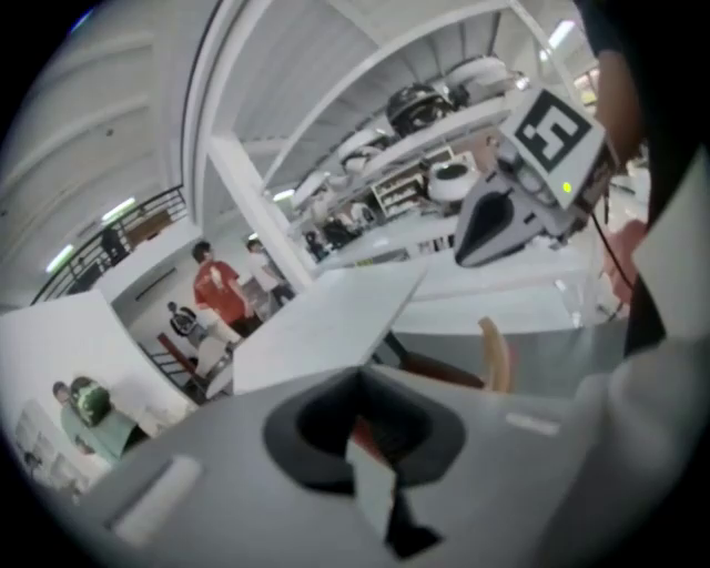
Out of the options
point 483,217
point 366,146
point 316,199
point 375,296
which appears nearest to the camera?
point 483,217

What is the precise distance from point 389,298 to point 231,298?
5.312 feet

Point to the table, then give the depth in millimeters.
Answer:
[322, 327], 497 millimeters

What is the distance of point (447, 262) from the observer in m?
1.166

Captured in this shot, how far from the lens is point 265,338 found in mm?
649

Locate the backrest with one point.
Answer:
[497,353]

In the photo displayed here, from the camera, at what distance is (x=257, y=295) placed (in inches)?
164.58

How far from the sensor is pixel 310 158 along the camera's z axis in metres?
1.124

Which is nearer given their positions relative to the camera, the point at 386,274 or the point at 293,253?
the point at 386,274

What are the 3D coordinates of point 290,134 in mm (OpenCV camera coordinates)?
(-995, -2264, 1915)

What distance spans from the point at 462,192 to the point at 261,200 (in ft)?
4.864

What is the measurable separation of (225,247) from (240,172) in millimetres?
3487

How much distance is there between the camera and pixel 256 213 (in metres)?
1.224

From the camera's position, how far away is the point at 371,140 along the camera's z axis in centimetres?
69.0

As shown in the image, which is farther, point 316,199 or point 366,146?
point 316,199

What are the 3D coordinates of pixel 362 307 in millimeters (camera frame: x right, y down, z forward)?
(18, 67, 475)

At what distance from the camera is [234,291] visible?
139.4cm

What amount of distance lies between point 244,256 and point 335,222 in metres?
3.687

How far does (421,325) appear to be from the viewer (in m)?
1.412
